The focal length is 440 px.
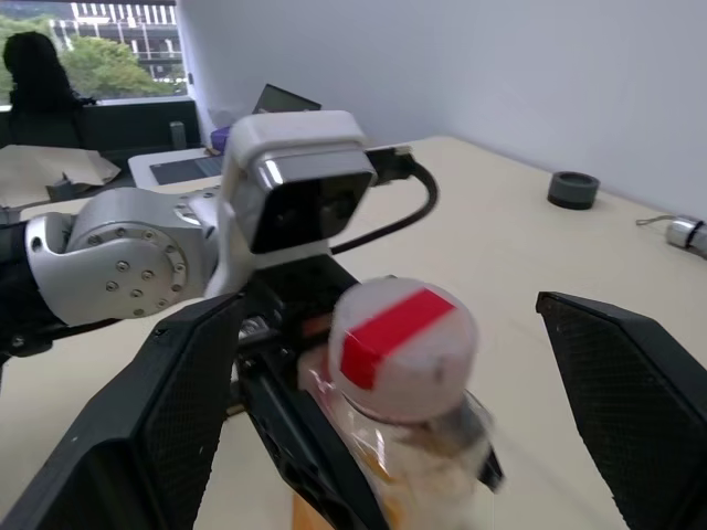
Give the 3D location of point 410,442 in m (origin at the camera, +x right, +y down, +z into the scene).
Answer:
(0.017, 0.046, 0.114)

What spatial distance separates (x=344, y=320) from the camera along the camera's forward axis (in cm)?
11.5

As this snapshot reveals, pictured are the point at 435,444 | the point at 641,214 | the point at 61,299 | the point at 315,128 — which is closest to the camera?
the point at 435,444

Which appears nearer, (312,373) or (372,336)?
(372,336)

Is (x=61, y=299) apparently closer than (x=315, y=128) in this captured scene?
No

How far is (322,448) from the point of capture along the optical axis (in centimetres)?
12.2

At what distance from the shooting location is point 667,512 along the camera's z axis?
64 mm

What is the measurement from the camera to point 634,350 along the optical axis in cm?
7.0

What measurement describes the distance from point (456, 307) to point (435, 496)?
0.167 ft

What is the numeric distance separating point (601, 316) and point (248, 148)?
10.8 cm

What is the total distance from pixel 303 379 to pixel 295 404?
0.010 metres

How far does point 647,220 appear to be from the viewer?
587mm

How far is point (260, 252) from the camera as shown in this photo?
16.5cm

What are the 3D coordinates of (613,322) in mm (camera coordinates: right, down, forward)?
(47, 10, 77)

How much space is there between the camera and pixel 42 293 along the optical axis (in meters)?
0.204

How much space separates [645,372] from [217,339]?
0.073m

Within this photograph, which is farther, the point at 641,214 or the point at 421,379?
the point at 641,214

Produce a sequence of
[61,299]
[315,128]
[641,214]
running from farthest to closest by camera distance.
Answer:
[641,214]
[61,299]
[315,128]

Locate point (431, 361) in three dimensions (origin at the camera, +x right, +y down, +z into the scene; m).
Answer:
(0.020, 0.023, 0.104)

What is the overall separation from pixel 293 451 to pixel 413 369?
49 millimetres

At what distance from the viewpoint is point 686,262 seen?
50.0 cm

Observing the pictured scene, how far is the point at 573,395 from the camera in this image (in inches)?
3.50
